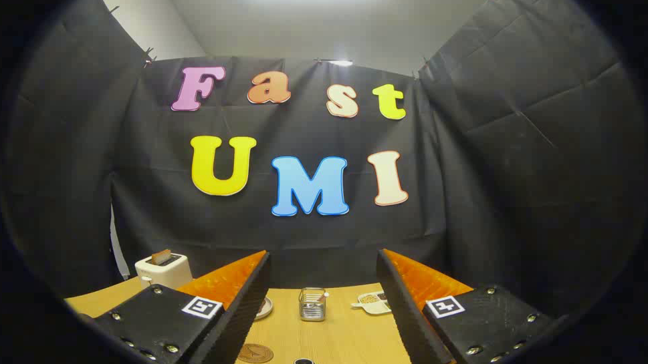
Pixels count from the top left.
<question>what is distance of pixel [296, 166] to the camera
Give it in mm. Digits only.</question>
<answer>926</answer>
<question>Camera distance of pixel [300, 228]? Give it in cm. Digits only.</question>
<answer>88</answer>
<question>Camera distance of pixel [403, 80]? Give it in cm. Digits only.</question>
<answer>105</answer>
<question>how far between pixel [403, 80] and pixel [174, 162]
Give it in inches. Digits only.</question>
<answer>51</answer>
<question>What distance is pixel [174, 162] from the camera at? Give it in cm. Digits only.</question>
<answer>88</answer>
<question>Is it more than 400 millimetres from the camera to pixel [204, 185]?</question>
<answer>Yes</answer>
